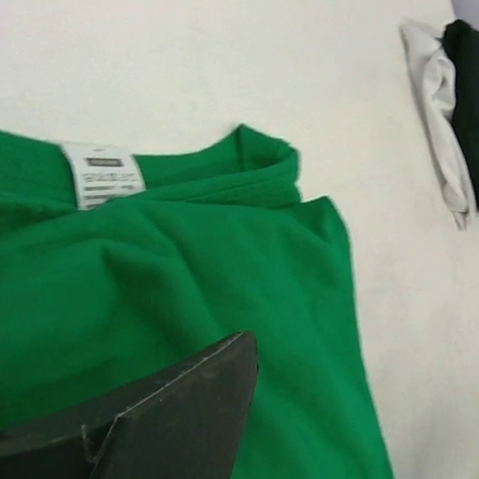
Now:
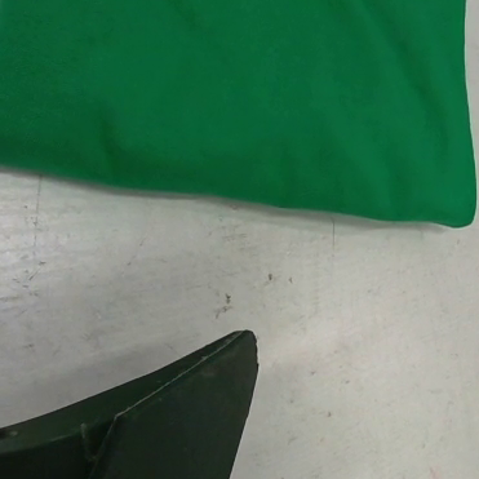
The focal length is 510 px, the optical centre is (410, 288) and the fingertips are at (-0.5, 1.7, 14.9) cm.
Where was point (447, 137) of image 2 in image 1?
[368, 472]
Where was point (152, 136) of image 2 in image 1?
out of view
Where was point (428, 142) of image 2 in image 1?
out of view
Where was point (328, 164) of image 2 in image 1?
out of view
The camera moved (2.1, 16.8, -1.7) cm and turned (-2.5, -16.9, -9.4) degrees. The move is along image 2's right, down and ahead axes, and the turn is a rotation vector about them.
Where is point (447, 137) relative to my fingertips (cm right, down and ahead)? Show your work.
In image 1: (368, 472)
Lens distortion: small
Without the rotation = (368, 472) rotated by (2.5, 16.9, 9.4) degrees = (491, 452)
Parallax in y = 452 - 137 = 315 px
Pixels from centre = 452 - 288 = 164 px
Depth = (focal length · move down - pixels from centre · move ahead) / parallax = (510 · 16.8 - 164 · (-1.7)) / 315 = (8568 - (-278.8)) / 315 = 8846.8 / 315 = 28.1 cm
Right of the camera = (x - centre x) · depth / focal length = (447 - 410) · 28.1 / 510 = 2.0 cm
Down from the camera = (y - centre y) · depth / focal length = (137 - 288) · 28.1 / 510 = -8.3 cm
Offset = (right, down, depth) - fingertips = (2.0, -8.3, 28.1) - (-0.5, 1.7, 14.9) = (2.5, -10.0, 13.2) cm
Between the fingers? no
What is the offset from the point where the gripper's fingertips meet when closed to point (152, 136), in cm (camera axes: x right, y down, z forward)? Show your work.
In image 1: out of view, so can't triangulate
Estimated depth ≈ 18.4 cm
Right of the camera = (x - centre x) · depth / focal length = (152 - 410) · 18.4 / 510 = -9.3 cm
Down from the camera = (y - centre y) · depth / focal length = (136 - 288) · 18.4 / 510 = -5.5 cm
Offset = (right, down, depth) - fingertips = (-9.3, -5.5, 18.4) - (-0.5, 1.7, 14.9) = (-8.8, -7.2, 3.5) cm
Between the fingers? no
